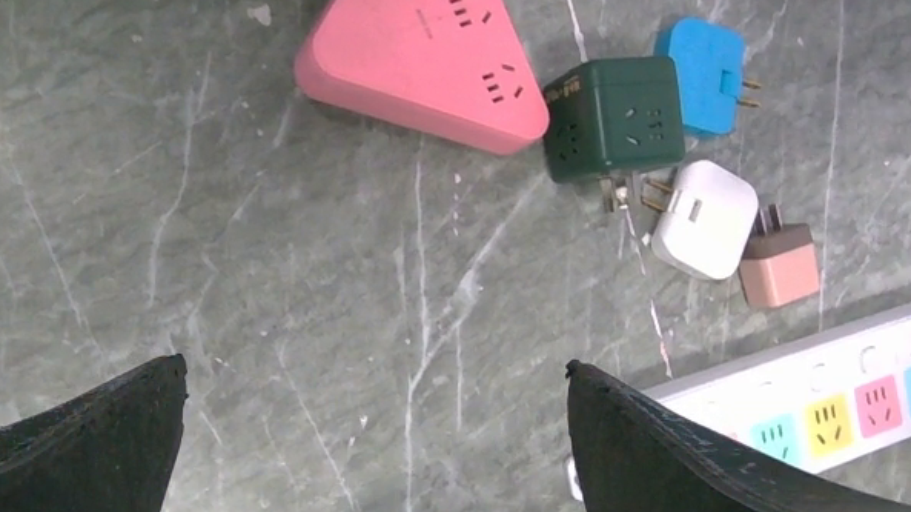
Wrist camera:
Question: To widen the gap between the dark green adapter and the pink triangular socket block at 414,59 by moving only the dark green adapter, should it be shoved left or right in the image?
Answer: Right.

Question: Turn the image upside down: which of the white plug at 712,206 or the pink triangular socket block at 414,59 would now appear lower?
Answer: The pink triangular socket block.

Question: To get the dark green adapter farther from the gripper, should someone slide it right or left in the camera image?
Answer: Right.

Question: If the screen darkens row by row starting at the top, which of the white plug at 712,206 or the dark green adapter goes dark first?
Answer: The dark green adapter.

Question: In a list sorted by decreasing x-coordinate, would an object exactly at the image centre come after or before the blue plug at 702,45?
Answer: After.

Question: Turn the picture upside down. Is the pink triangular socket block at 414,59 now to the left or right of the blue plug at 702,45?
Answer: Right.

